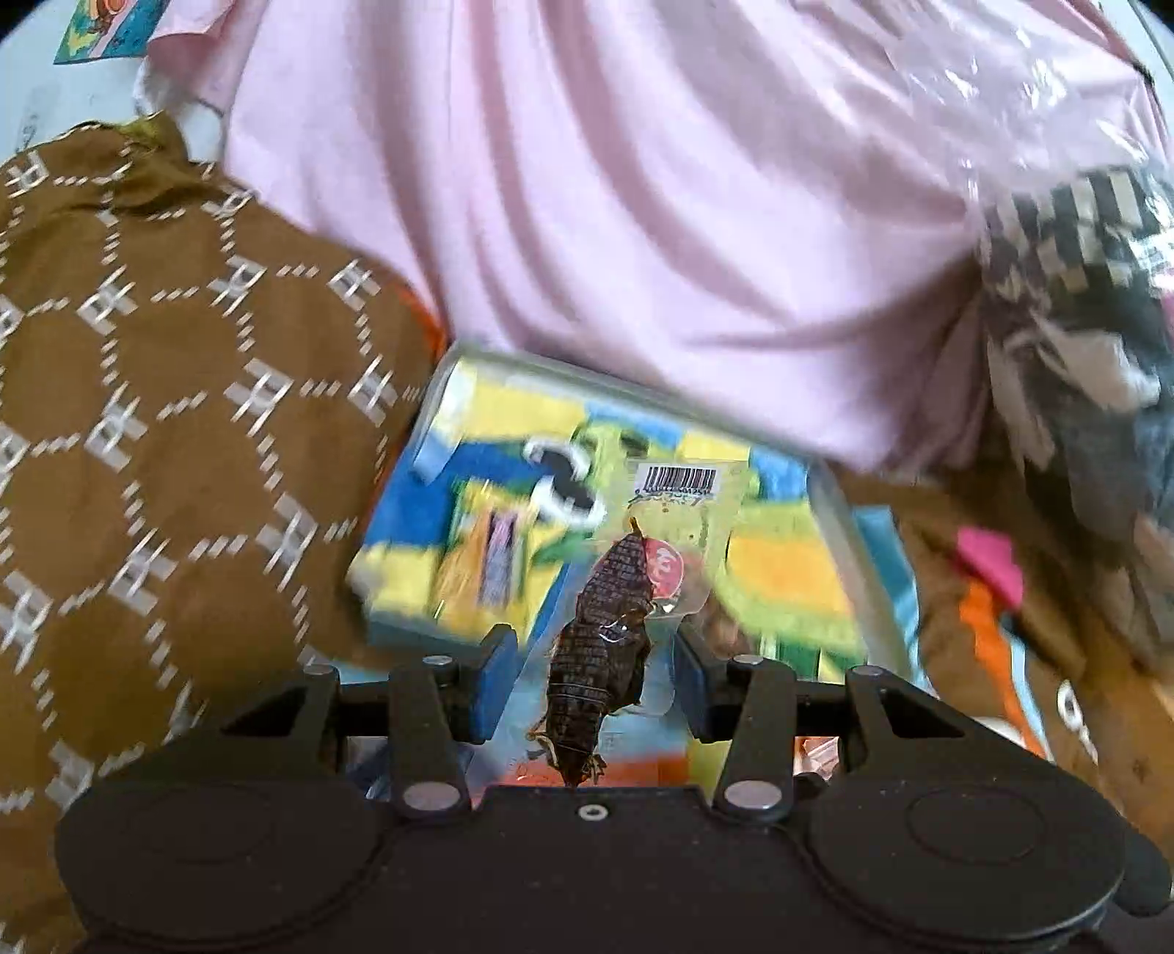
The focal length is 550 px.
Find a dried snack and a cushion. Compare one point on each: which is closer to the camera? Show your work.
Dried snack: at (599, 654), depth ≈ 14.4 cm
Cushion: at (147, 441), depth ≈ 18.5 cm
Compare the depths: 14.4 < 18.5
Closer to the camera: dried snack
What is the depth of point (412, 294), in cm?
37.1
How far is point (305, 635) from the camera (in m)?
0.23
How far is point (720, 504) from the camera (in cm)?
42.8
